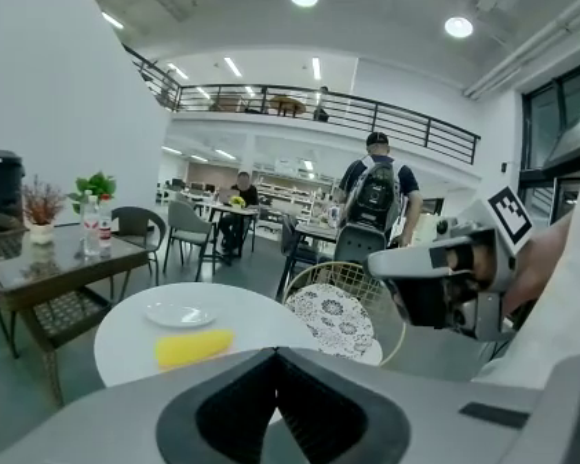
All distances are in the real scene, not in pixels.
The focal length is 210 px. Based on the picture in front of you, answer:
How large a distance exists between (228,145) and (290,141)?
171.7cm

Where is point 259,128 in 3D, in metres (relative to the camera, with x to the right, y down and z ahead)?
(-0.637, -2.293, 4.341)

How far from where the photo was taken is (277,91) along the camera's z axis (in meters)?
4.661

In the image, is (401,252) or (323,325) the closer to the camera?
(401,252)

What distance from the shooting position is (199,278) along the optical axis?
2.073 m

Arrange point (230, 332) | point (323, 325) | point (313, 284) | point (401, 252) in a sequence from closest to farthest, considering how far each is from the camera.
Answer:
1. point (401, 252)
2. point (230, 332)
3. point (323, 325)
4. point (313, 284)

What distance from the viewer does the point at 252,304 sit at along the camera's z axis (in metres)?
0.586

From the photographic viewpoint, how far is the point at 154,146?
9.306 feet

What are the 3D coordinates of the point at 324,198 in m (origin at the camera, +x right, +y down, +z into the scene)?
(0.763, -0.734, 4.587)

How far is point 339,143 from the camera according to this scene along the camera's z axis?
412.3 centimetres

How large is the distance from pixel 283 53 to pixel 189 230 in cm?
514.9

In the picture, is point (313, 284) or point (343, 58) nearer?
point (313, 284)

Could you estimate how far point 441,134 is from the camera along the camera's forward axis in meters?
3.860

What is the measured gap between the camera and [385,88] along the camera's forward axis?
409.2 centimetres

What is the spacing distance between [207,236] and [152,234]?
1820 mm

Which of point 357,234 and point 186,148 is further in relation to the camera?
point 186,148

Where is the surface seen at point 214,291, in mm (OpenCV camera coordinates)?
(-236, 185, 608)

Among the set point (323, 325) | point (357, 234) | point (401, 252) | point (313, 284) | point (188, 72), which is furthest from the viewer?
point (188, 72)

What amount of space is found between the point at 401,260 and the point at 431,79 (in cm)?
598.6

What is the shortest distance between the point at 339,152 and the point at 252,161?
195.1cm

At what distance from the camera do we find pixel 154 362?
0.281 m

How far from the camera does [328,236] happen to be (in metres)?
2.025

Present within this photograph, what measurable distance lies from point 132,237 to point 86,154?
1.297 metres
